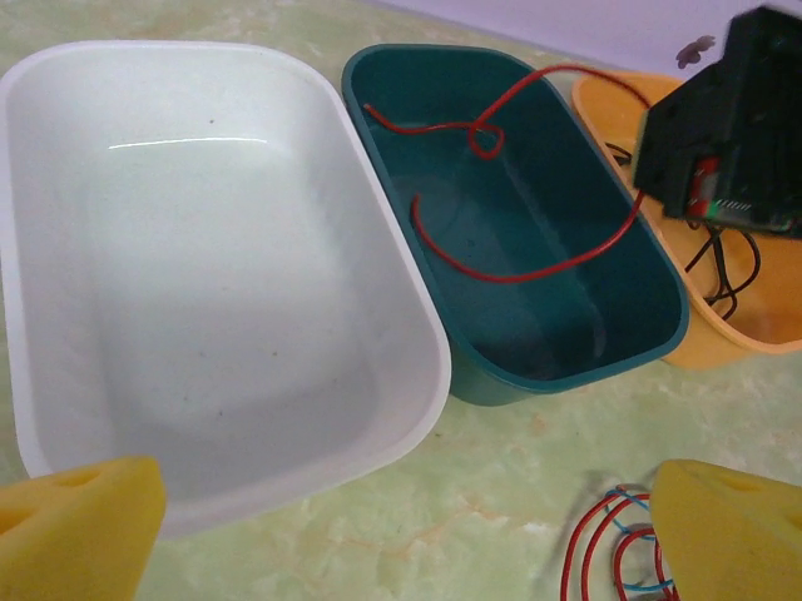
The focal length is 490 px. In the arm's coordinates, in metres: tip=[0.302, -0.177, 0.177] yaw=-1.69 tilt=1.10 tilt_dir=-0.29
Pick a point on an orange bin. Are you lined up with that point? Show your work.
Orange bin: at (765, 326)
Where the gripper would land if lowered straight down: (297, 542)
Error right in the image ≈ 0.342 m
Error up in the image ≈ 0.167 m
Image right, in the arm's axes = (cos(yaw), sin(yaw)) = (cos(-1.69), sin(-1.69)) = (-0.119, -0.993)
Image up, in the arm's axes = (-sin(yaw), cos(yaw)) = (0.993, -0.119)
Move = error right × image right + error up × image up = 0.342 × (-0.119, -0.993) + 0.167 × (0.993, -0.119) = (0.125, -0.359) m
Goal = tip + move = (0.302, -0.177) + (0.125, -0.359) = (0.427, -0.536) m
Length of the move = √(0.125² + (-0.359)²) = 0.380 m
Lined up (within 0.02 m)? 0.380 ≥ 0.02, so no
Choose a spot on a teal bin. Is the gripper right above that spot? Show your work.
Teal bin: at (521, 212)
Where the gripper would land if lowered straight down: (297, 542)
Error right in the image ≈ 0.137 m
Error up in the image ≈ 0.230 m
Image right, in the arm's axes = (cos(yaw), sin(yaw)) = (cos(-1.69), sin(-1.69)) = (-0.119, -0.993)
Image up, in the arm's axes = (-sin(yaw), cos(yaw)) = (0.993, -0.119)
Move = error right × image right + error up × image up = 0.137 × (-0.119, -0.993) + 0.230 × (0.993, -0.119) = (0.212, -0.163) m
Goal = tip + move = (0.302, -0.177) + (0.212, -0.163) = (0.514, -0.340) m
Length of the move = √(0.212² + (-0.163)²) = 0.267 m
Lined up (within 0.02 m)? 0.267 ≥ 0.02, so no
